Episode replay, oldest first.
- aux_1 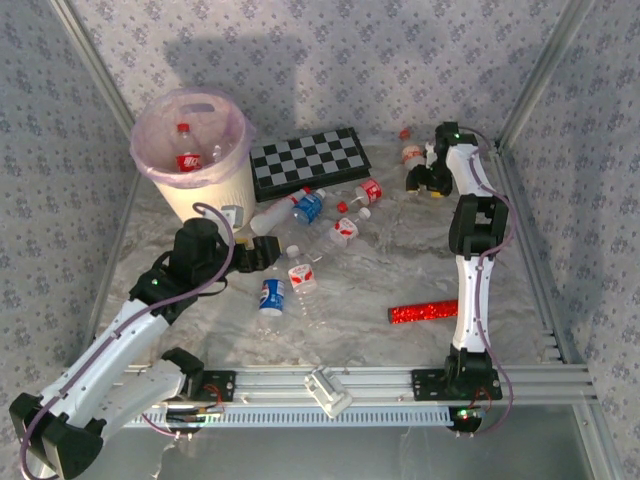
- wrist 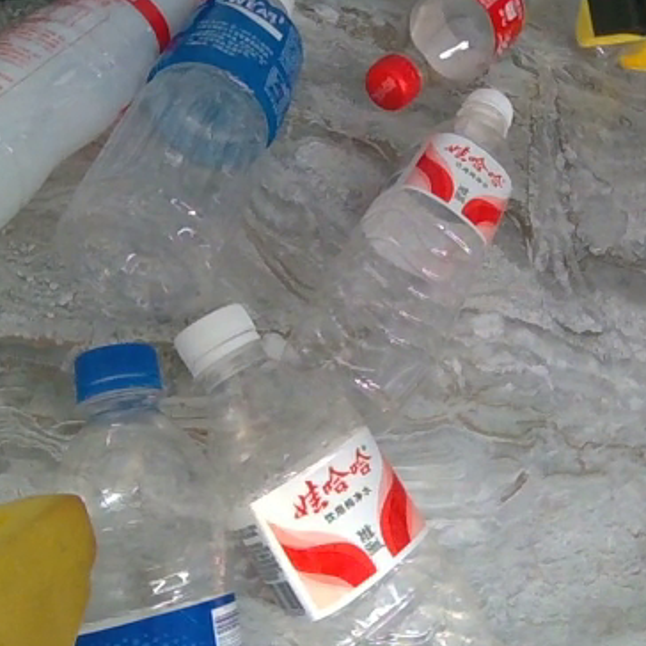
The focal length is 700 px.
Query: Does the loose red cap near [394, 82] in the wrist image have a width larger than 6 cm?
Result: No.
